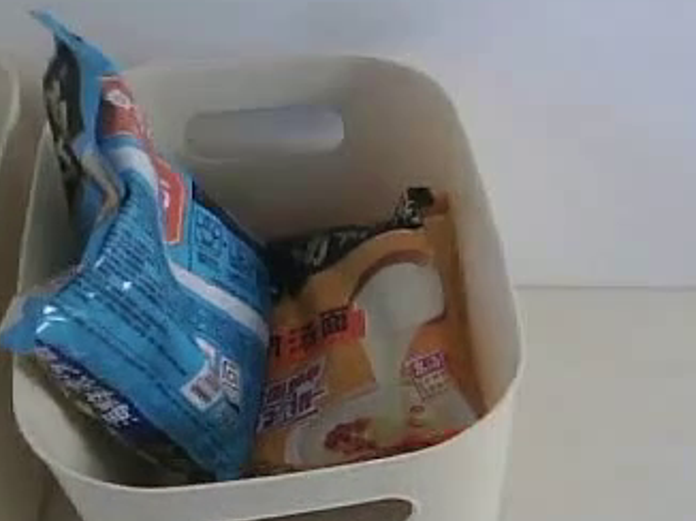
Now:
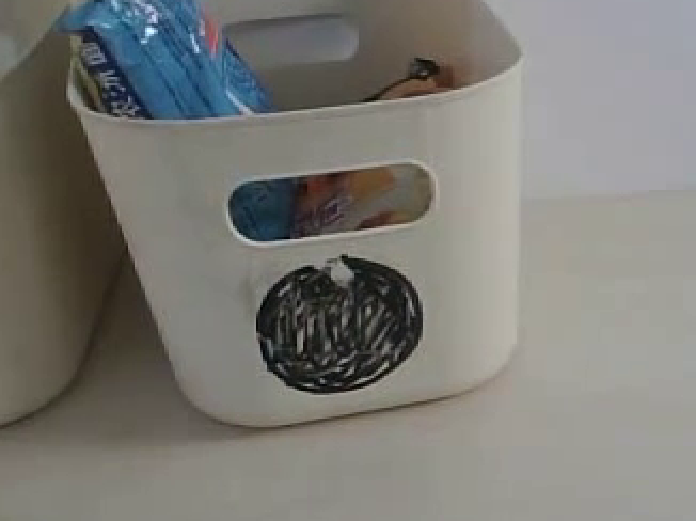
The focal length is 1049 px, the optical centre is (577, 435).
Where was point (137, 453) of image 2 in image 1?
out of view
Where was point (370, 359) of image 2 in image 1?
out of view
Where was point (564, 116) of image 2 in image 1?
[565, 219]
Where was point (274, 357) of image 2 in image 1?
out of view
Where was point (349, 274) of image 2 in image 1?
out of view
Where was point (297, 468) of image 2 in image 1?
out of view
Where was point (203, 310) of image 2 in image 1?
out of view
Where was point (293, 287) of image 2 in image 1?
out of view
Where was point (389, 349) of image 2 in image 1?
out of view
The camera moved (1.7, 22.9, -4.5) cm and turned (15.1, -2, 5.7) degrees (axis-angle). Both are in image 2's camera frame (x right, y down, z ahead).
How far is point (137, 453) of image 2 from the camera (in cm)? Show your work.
In image 1: out of view, so can't triangulate
Depth by eye ≈ 45.6 cm
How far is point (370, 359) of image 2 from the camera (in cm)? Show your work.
In image 1: out of view, so can't triangulate
Depth by eye ≈ 45.2 cm
